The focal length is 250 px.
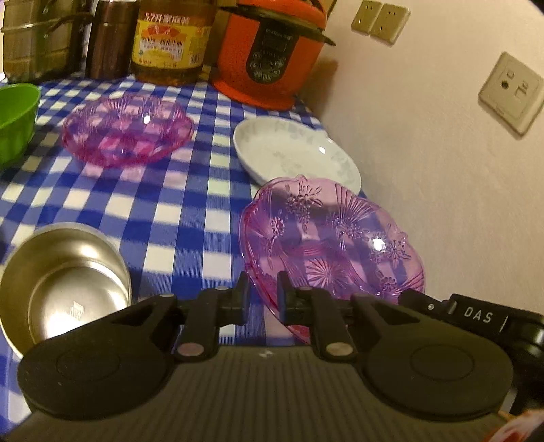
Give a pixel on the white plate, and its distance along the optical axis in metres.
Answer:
[295,149], 0.416 metres

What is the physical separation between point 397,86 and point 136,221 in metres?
0.442

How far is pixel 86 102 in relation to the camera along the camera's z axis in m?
0.360

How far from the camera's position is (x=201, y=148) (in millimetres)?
354

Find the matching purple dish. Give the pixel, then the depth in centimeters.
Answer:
[125,129], 33.0 centimeters

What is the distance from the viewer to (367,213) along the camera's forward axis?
0.801 feet

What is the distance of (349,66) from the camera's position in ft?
1.564

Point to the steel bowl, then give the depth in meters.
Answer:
(64, 286), 0.162 meters

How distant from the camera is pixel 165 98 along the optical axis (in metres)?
0.425

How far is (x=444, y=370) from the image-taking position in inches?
1.65

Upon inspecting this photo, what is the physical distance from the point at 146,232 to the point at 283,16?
44.6 cm

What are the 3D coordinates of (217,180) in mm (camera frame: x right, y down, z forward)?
(-62, -44, 318)

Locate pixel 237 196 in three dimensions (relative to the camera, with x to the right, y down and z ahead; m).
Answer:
(-0.035, -0.023, 0.310)

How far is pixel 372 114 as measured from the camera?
41.7 centimetres

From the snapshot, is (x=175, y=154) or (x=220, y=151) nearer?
(x=175, y=154)

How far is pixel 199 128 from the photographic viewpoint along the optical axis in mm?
390

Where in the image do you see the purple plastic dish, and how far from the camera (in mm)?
(333, 238), 238 mm

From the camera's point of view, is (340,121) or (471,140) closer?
(471,140)

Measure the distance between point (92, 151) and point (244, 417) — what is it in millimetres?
351

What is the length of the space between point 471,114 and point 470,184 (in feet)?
0.314

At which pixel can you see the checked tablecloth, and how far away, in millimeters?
[176, 211], 263 millimeters
